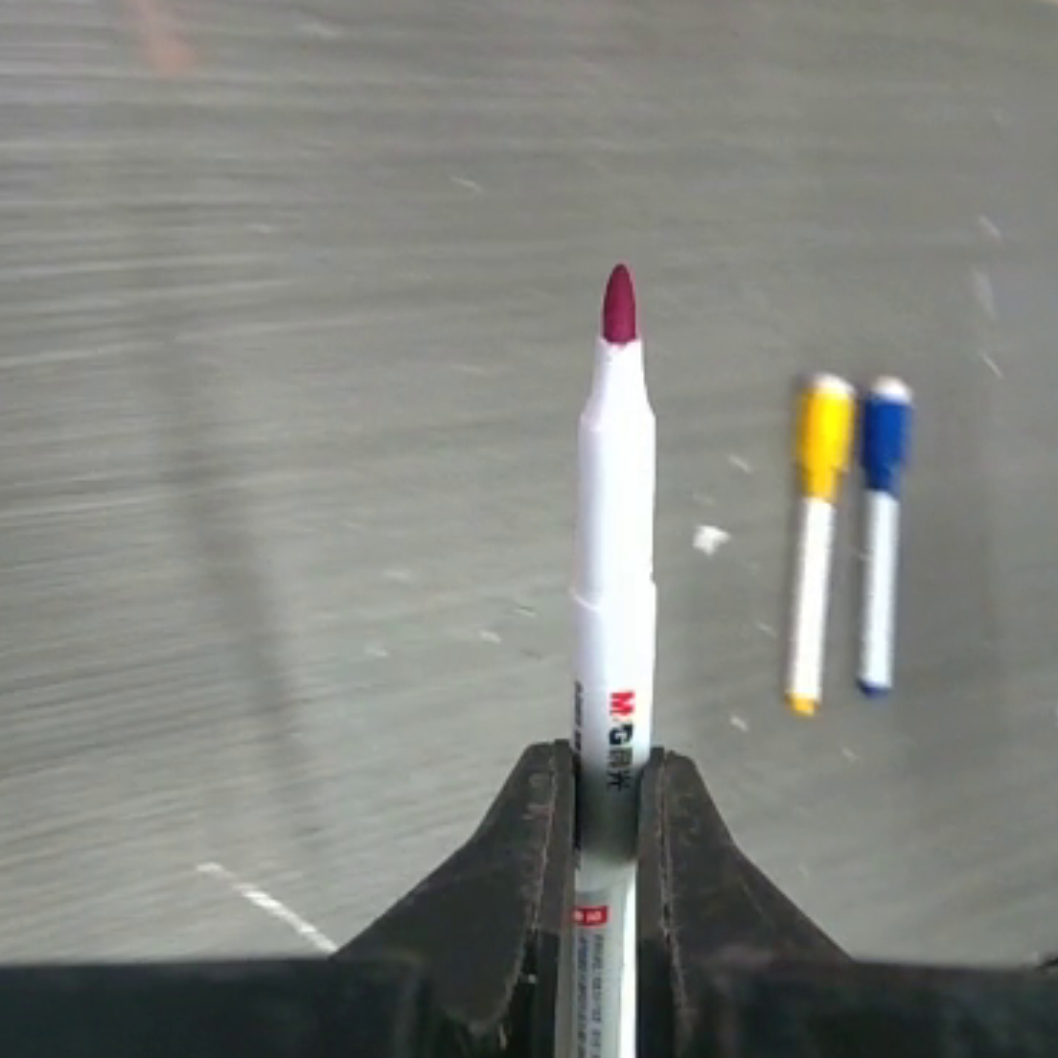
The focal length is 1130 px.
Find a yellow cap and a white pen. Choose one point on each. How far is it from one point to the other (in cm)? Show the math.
Yellow cap: at (826, 432), depth ~ 37.6 cm
White pen: at (616, 590), depth ~ 12.5 cm
Difference across the image ~ 9.6 cm
Depth difference = 37.6 - 12.5 = 25.1 cm
Distance = sqrt(difference across the image**2 + depth difference**2) = sqrt(9.6**2 + 25.1**2) = 26.9 cm
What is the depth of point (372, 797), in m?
0.322
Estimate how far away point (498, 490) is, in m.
0.335
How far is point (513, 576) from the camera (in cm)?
33.9
